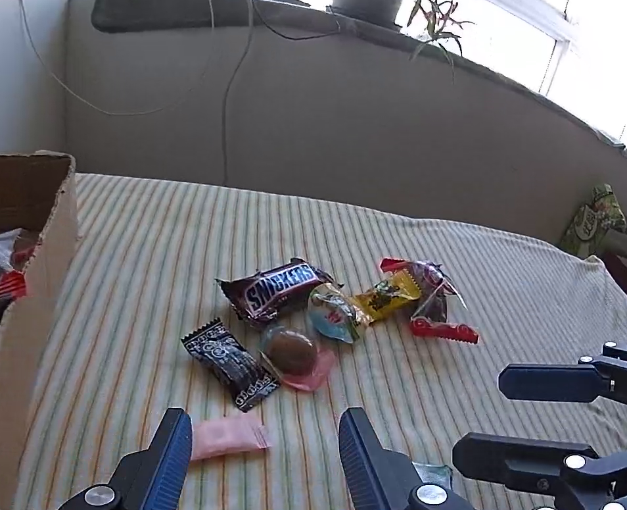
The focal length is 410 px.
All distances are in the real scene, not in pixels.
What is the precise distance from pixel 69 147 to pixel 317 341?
64.5 centimetres

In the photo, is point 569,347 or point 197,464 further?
point 569,347

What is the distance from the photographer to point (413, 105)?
2.275 feet

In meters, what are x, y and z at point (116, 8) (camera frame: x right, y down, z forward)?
(-0.299, -0.419, 0.515)

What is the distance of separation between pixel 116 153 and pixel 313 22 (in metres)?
0.408

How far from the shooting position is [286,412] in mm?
190

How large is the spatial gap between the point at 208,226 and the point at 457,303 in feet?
0.681

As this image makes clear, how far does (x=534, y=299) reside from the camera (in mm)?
353

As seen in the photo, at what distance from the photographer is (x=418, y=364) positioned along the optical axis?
9.58 inches

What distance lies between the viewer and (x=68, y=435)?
141 mm

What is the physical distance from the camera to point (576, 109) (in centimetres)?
156.1

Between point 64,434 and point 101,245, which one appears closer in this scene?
point 64,434

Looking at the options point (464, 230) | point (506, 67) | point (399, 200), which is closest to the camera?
point (464, 230)

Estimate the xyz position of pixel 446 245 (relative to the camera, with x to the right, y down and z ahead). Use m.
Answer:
(0.133, -0.012, 0.389)

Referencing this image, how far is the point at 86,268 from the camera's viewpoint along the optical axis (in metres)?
0.235

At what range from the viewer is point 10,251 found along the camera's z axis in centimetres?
13.5

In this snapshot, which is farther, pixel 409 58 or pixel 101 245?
pixel 409 58

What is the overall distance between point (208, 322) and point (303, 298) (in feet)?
0.199

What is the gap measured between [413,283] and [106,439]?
214 mm

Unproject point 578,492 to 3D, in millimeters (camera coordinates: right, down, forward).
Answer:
(82, 64, 85)

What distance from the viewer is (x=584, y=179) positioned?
33.27 inches

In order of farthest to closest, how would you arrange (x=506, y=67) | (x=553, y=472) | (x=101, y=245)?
(x=506, y=67) → (x=101, y=245) → (x=553, y=472)

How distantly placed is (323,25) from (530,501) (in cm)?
67.0
